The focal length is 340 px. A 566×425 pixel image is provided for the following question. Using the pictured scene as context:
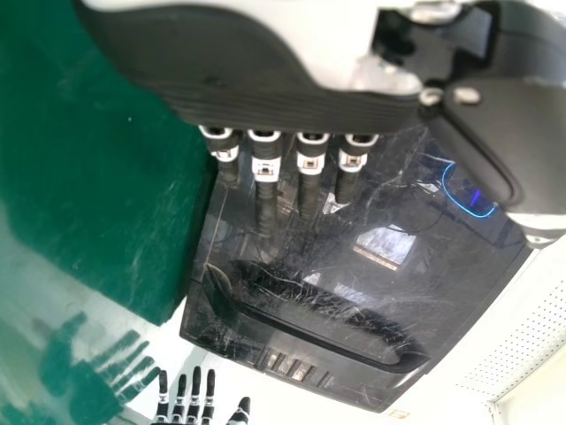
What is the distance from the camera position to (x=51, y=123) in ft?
0.285

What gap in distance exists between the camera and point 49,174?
9.4 centimetres

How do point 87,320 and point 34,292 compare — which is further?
point 87,320

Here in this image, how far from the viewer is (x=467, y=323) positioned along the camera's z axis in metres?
0.234

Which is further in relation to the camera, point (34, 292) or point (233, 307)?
point (233, 307)

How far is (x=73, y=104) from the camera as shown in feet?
0.302

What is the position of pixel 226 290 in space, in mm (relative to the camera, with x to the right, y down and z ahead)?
(-47, 66, 248)

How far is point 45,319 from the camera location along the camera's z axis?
4.68 inches

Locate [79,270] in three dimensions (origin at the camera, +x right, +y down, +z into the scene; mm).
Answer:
(-92, 30, 131)

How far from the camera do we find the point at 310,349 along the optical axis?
0.252 metres

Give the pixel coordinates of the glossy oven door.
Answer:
(354,239)

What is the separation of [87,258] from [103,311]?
0.050 m

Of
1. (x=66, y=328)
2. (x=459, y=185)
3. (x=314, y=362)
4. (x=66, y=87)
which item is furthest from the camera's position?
(x=314, y=362)

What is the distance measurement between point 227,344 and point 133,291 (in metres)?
0.125

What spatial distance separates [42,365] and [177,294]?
150 millimetres

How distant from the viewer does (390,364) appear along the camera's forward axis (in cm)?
24.7

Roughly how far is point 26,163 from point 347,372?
263 millimetres

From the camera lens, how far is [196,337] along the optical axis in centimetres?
29.2
